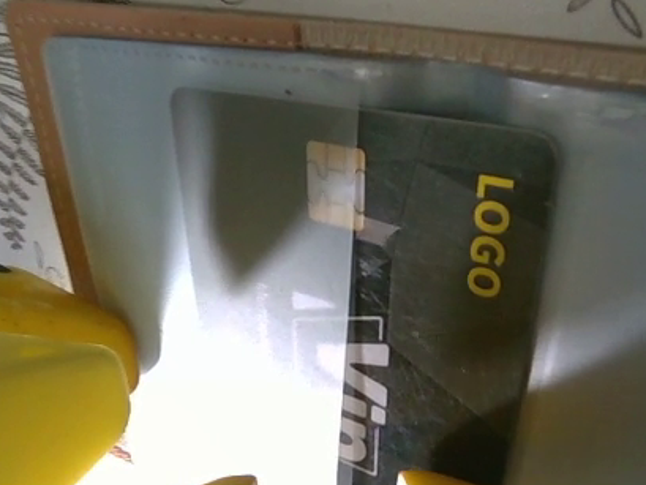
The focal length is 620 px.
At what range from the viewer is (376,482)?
4.40 inches

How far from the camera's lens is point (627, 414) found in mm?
80

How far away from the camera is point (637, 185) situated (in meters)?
0.070

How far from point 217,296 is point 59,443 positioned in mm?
35

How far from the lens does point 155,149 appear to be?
0.349ft

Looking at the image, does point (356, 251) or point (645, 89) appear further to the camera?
point (356, 251)

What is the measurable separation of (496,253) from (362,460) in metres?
0.051

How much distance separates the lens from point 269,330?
0.109 metres

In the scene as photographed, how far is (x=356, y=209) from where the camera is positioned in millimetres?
90

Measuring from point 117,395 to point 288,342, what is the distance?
3.0 cm

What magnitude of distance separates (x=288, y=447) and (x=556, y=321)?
0.063 meters

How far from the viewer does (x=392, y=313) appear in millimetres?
94

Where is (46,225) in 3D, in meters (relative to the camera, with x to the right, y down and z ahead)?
(-0.061, -0.004, 0.137)

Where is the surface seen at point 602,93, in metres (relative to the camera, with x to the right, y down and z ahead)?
(0.031, -0.016, 0.068)

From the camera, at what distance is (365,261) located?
0.093 metres

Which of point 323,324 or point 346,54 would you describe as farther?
point 323,324

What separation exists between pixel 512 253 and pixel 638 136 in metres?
0.021

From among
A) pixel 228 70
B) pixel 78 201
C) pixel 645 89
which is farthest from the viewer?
pixel 78 201

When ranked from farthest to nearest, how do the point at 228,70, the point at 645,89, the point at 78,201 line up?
the point at 78,201
the point at 228,70
the point at 645,89

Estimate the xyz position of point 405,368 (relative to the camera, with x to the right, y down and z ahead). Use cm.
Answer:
(1.3, 2.0, 9.7)

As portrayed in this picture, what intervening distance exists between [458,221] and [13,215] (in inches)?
4.25

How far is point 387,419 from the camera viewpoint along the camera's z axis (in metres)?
0.103

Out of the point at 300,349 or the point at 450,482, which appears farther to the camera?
the point at 300,349
